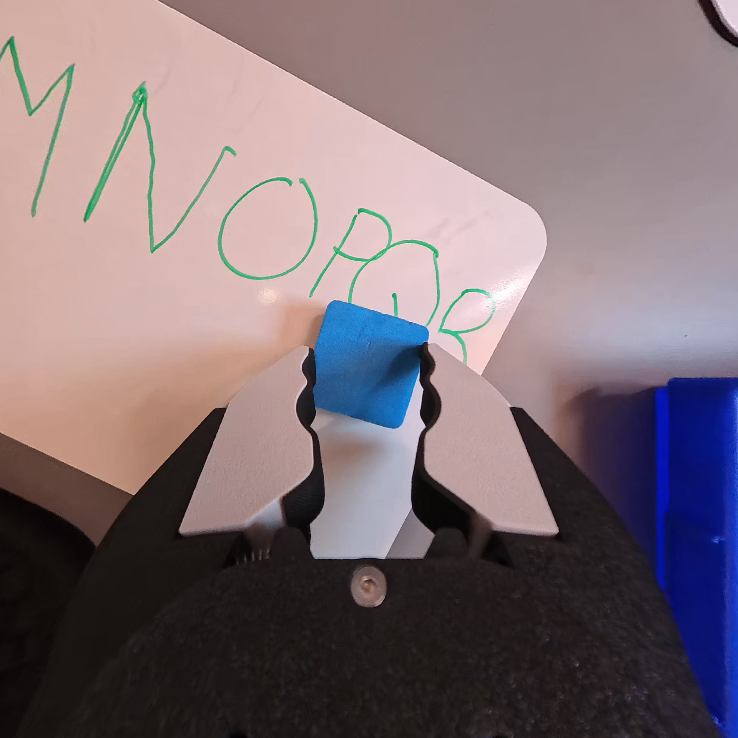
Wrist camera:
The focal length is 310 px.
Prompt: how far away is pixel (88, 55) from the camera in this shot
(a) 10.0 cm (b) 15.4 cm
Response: (b)

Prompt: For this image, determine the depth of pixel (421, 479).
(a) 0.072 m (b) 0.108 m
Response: (a)

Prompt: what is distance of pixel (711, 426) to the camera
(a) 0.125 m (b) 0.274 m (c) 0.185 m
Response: (a)

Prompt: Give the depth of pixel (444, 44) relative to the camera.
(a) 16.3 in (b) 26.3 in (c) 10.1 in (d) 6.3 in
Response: (d)

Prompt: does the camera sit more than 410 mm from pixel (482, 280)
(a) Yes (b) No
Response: (b)

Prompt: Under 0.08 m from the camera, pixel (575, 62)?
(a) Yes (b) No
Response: (b)

